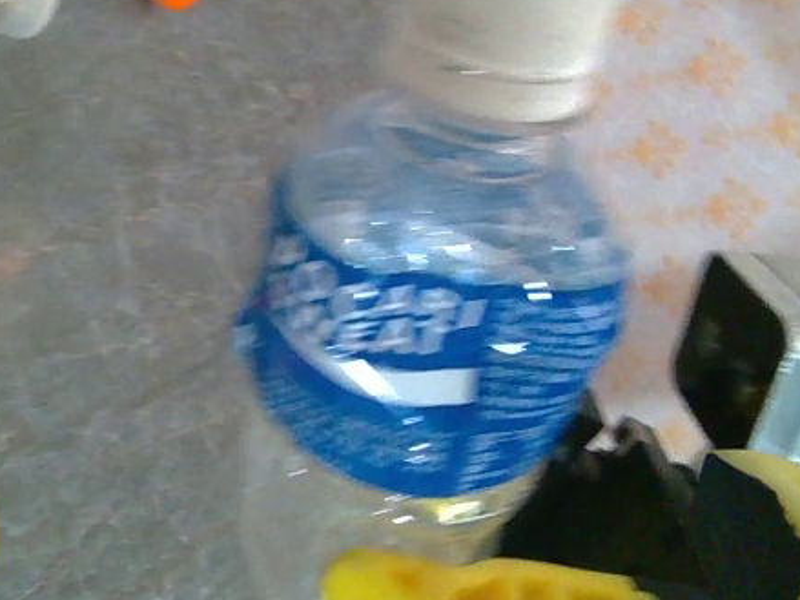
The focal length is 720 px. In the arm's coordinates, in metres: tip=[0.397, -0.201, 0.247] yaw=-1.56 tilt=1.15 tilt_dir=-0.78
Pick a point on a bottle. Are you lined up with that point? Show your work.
Bottle: at (438, 331)
Going straight down, the gripper lands: left of the picture
Error right in the picture: about 0.016 m
Error up in the picture: about 0.021 m
Picture right, in the arm's axes = (cos(yaw), sin(yaw)) = (cos(-1.56), sin(-1.56)) = (0.011, -1.000)
Picture up, in the arm's axes = (-sin(yaw), cos(yaw)) = (1.000, 0.011)
Move = error right * picture right + error up * picture up = 0.016 * (0.011, -1.000) + 0.021 * (1.000, 0.011) = (0.021, -0.016) m
New position = tip + move = (0.397, -0.201) + (0.021, -0.016) = (0.418, -0.217) m
Distance to move = sqrt(0.021^2 + (-0.016)^2) = 0.026 m
Lined up (within 0.02 m)? 0.026 >= 0.02, so no
